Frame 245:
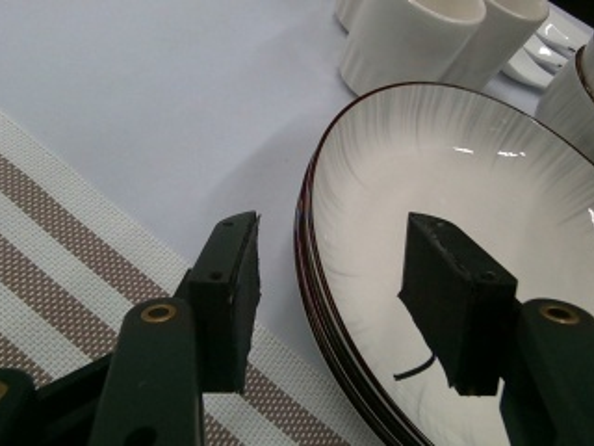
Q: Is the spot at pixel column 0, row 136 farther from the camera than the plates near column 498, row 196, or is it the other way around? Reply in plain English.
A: When the spot at pixel column 0, row 136 and the plates near column 498, row 196 are compared by camera distance, the farther is the plates near column 498, row 196.
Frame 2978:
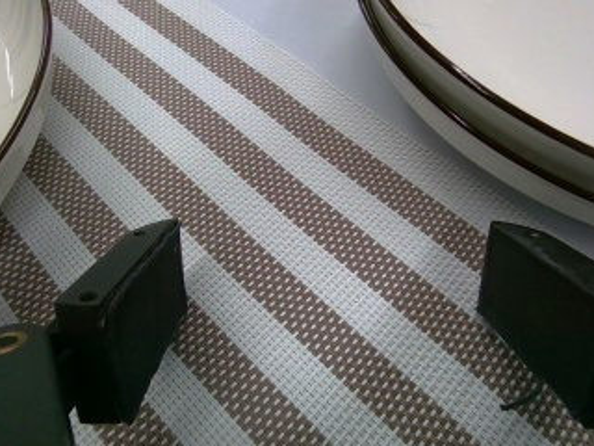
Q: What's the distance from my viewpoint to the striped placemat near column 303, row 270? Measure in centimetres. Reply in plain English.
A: The striped placemat near column 303, row 270 sits 10.6 cm from the camera.
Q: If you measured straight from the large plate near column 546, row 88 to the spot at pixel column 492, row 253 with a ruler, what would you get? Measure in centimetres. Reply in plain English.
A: The distance of the large plate near column 546, row 88 from the spot at pixel column 492, row 253 is about 7.3 cm.
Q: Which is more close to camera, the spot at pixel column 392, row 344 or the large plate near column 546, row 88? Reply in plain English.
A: Between the spot at pixel column 392, row 344 and the large plate near column 546, row 88, the one that comes first in depth is the spot at pixel column 392, row 344.
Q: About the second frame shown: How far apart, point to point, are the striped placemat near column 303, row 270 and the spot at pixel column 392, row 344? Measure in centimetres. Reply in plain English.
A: Taking depth into account, the striped placemat near column 303, row 270 and the spot at pixel column 392, row 344 are 2.9 cm apart.
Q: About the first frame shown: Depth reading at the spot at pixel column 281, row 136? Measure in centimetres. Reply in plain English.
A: Looking through the camera, the spot at pixel column 281, row 136 is about 21.7 cm away.
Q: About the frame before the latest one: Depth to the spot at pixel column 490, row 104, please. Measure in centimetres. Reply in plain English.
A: Looking through the camera, the spot at pixel column 490, row 104 is about 20.8 cm away.
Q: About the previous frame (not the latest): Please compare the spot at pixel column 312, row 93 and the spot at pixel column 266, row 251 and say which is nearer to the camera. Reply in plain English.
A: Of the two, the spot at pixel column 312, row 93 and the spot at pixel column 266, row 251, the one nearest the camera is the spot at pixel column 266, row 251.
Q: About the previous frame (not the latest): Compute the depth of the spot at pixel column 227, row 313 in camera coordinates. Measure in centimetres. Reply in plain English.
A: Along the camera's viewing axis, the spot at pixel column 227, row 313 is 7.0 cm out.
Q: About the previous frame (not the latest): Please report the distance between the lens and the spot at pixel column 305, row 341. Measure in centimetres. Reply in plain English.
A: The spot at pixel column 305, row 341 lies at roughly 16.2 cm from the camera.
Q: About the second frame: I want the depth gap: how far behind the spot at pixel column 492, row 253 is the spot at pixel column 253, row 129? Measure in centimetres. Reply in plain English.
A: The distance from the camera to the spot at pixel column 253, row 129 minus the distance to the spot at pixel column 492, row 253 comes out to 4.4 cm.
